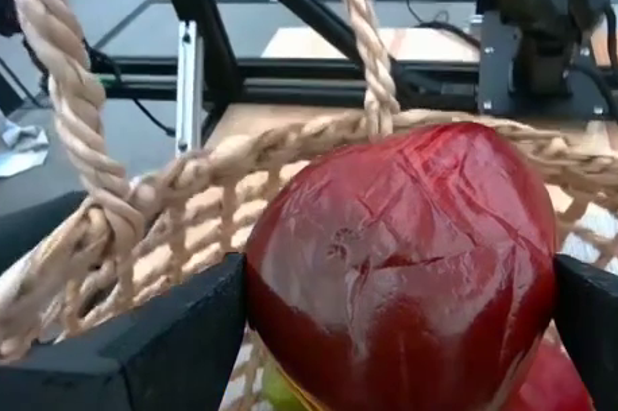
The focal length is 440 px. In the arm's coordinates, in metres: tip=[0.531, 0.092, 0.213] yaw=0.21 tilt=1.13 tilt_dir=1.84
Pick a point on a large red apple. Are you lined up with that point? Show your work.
Large red apple: pixel (400, 248)
Where the gripper would land if it went straight down: (406, 270)
Gap right in the image ≈ -0.001 m
Gap up in the image ≈ -0.010 m (measured in the arm's xy plane; from this camera angle, the point appears above the landing spot)
Image right, in the arm's axes = (cos(yaw), sin(yaw)) = (cos(0.21), sin(0.21)) = (0.978, 0.208)
Image up, in the arm's axes = (-sin(yaw), cos(yaw)) = (-0.208, 0.978)
Move = gap right · image right + gap up · image up = -0.001 · (0.978, 0.208) + (-0.010) · (-0.208, 0.978) = (0.001, -0.010) m
Target = tip + move = (0.531, 0.092) + (0.001, -0.010) = (0.532, 0.082) m
Length of the move = √(0.001² + (-0.010)²) = 0.010 m
Lined up (within 0.02 m)? 0.010 < 0.02, so yes
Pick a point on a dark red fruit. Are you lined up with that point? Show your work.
Dark red fruit: pixel (547, 410)
Where the gripper would land if it went straight down: (406, 270)
Gap right in the image ≈ 0.059 m
Gap up in the image ≈ 0.005 m (measured in the arm's xy plane; from this camera angle, the point appears below the landing spot)
Image right, in the arm's axes = (cos(yaw), sin(yaw)) = (cos(0.21), sin(0.21)) = (0.978, 0.208)
Image up, in the arm's axes = (-sin(yaw), cos(yaw)) = (-0.208, 0.978)
Move = gap right · image right + gap up · image up = 0.059 · (0.978, 0.208) + 0.005 · (-0.208, 0.978) = (0.057, 0.017) m
Target = tip + move = (0.531, 0.092) + (0.057, 0.017) = (0.588, 0.109) m
Length of the move = √(0.057² + 0.017²) = 0.059 m
Lined up (within 0.02 m)? 0.059 ≥ 0.02, so no
